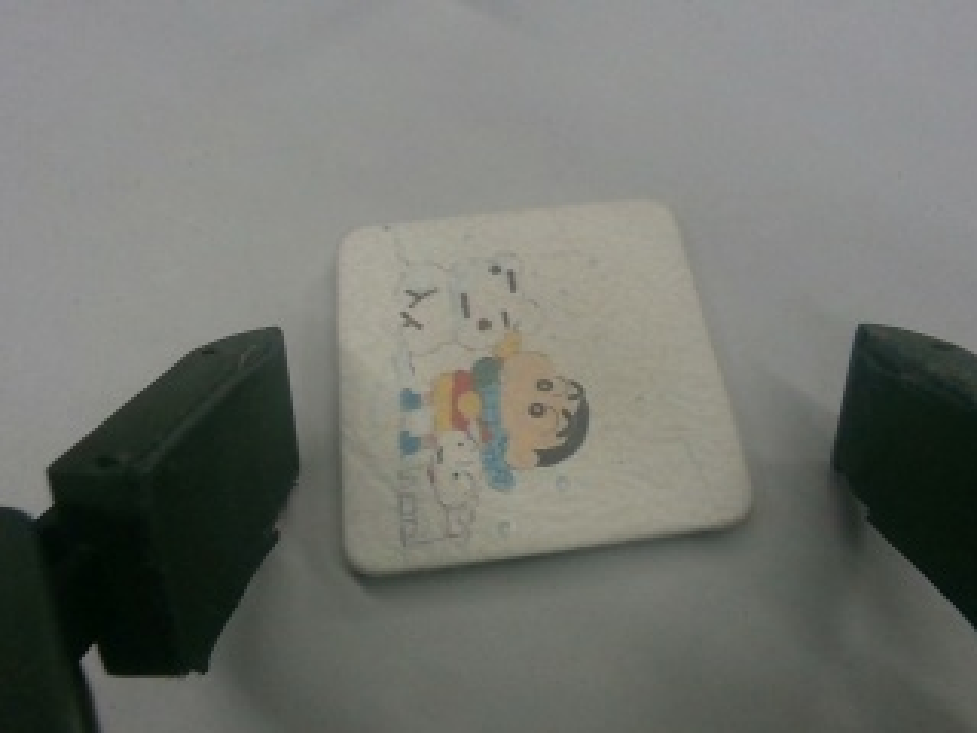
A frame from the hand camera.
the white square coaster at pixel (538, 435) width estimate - 6 cm
